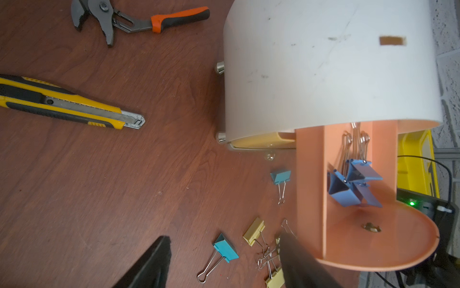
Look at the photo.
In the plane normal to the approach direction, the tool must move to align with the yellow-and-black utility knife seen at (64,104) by twenty centimetres to the left and four centimetres up.
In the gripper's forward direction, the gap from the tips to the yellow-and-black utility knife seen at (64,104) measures thirteen centimetres.
